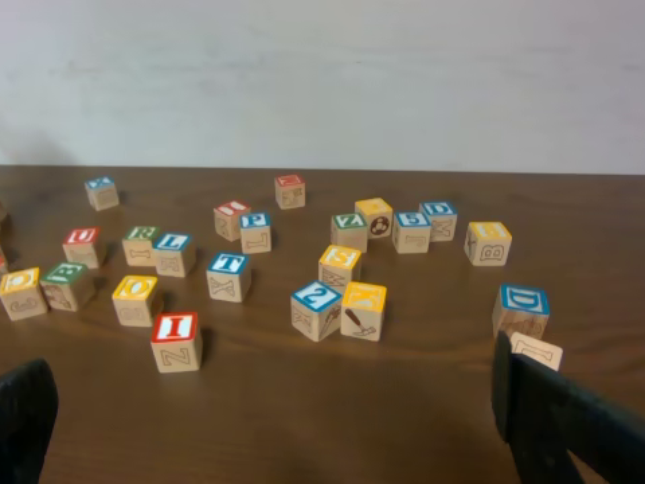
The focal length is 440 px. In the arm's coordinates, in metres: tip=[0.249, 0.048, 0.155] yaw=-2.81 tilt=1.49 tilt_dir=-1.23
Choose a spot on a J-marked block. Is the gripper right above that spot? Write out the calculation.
J-marked block: at (522, 309)
Where the gripper would land: below the picture
Gap right in the picture ≈ 0.167 m
Gap up in the picture ≈ 0.181 m
Picture right, in the arm's axes = (cos(yaw), sin(yaw)) = (cos(-2.81), sin(-2.81)) = (-0.946, -0.326)
Picture up, in the arm's axes = (-sin(yaw), cos(yaw)) = (0.326, -0.946)
Move = gap right × picture right + gap up × picture up = 0.167 × (-0.946, -0.326) + 0.181 × (0.326, -0.946) = (-0.099, -0.226) m
Goal = tip + move = (0.249, 0.048) + (-0.099, -0.226) = (0.150, -0.178) m
Distance to move = √((-0.099)² + (-0.226)²) = 0.247 m
Lined up (within 0.02 m)? 0.247 ≥ 0.02, so no
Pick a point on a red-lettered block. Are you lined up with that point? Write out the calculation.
Red-lettered block: at (82, 244)
Where the gripper would land: below the picture
Gap right in the picture ≈ -0.193 m
Gap up in the picture ≈ 0.292 m
Picture right, in the arm's axes = (cos(yaw), sin(yaw)) = (cos(-2.81), sin(-2.81)) = (-0.946, -0.326)
Picture up, in the arm's axes = (-sin(yaw), cos(yaw)) = (0.326, -0.946)
Move = gap right × picture right + gap up × picture up = -0.193 × (-0.946, -0.326) + 0.292 × (0.326, -0.946) = (0.278, -0.213) m
Goal = tip + move = (0.249, 0.048) + (0.278, -0.213) = (0.527, -0.165) m
Distance to move = √(0.278² + (-0.213)²) = 0.350 m
Lined up (within 0.02 m)? 0.350 ≥ 0.02, so no
